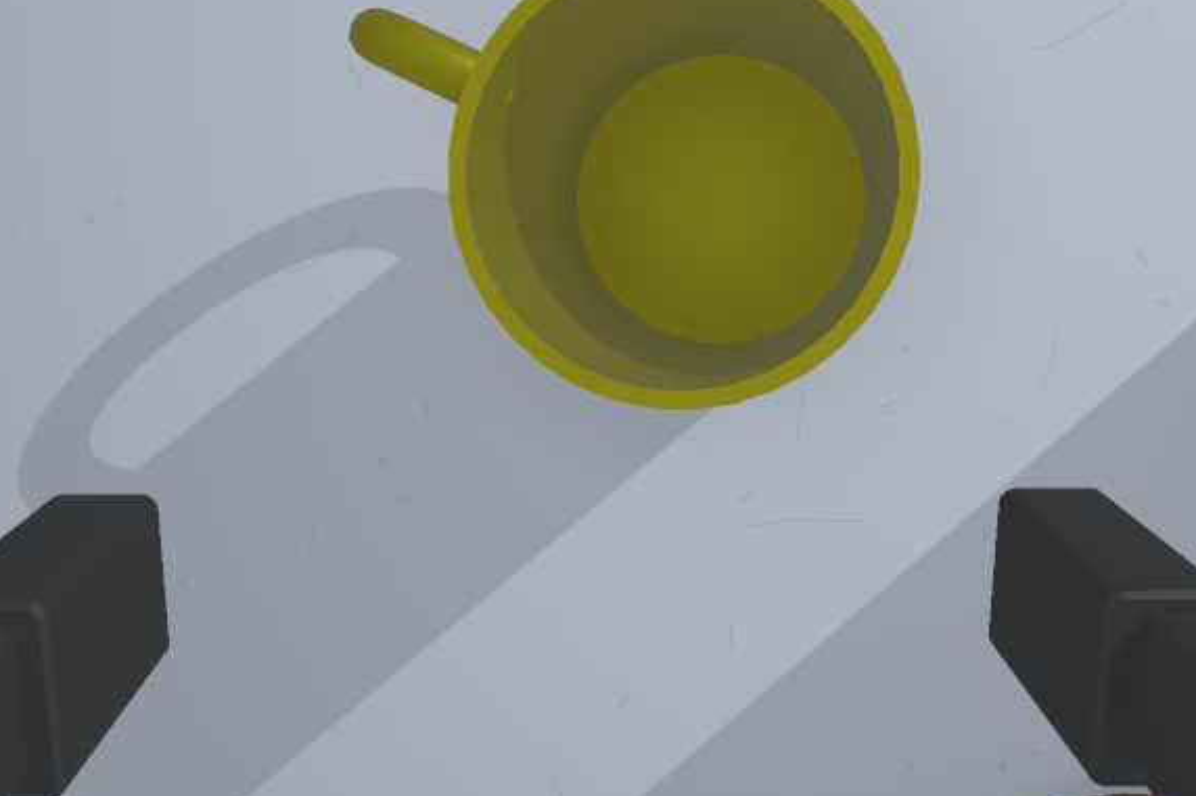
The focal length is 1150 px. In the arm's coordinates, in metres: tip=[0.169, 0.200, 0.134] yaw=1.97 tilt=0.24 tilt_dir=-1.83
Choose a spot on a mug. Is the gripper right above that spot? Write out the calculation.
Mug: pixel (674, 166)
Spot straight below the gripper: (713, 379)
Gap right in the image: about -0.008 m
Gap up in the image: about 0.050 m
Image right, in the arm's axes = (cos(yaw), sin(yaw)) = (cos(1.97), sin(1.97)) = (-0.389, 0.921)
Image up, in the arm's axes = (-sin(yaw), cos(yaw)) = (-0.921, -0.389)
Move = gap right * image right + gap up * image up = -0.008 * (-0.389, 0.921) + 0.050 * (-0.921, -0.389) = (-0.043, -0.027) m
New position = tip + move = (0.169, 0.200) + (-0.043, -0.027) = (0.126, 0.173) m
Distance to move = sqrt((-0.043)^2 + (-0.027)^2) = 0.051 m
Lined up (within 0.02 m)? 0.051 >= 0.02, so no
